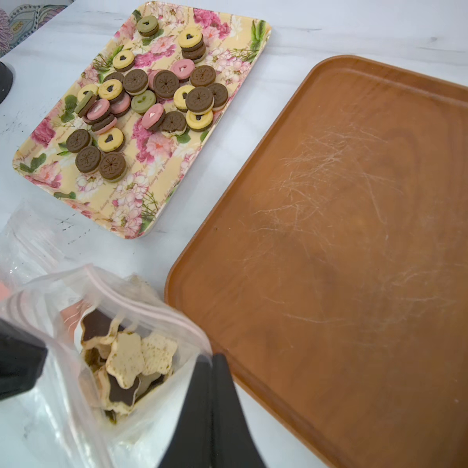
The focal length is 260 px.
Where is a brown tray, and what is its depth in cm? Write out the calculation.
Position in the image: (358, 272)
Edges: (301, 439), (426, 76)
Span in pixels = √((426 − 301)² + (439 − 76)²) = 384 px
Actual span ≈ 31.2 cm
Distance from the camera = focal length × actual span / span in pixels = 260 × 31.2 / 384 = 21.1 cm
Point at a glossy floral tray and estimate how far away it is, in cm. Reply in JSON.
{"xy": [124, 205], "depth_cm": 27.4}
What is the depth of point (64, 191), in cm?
29.7
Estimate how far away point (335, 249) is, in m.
0.215
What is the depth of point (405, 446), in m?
0.165
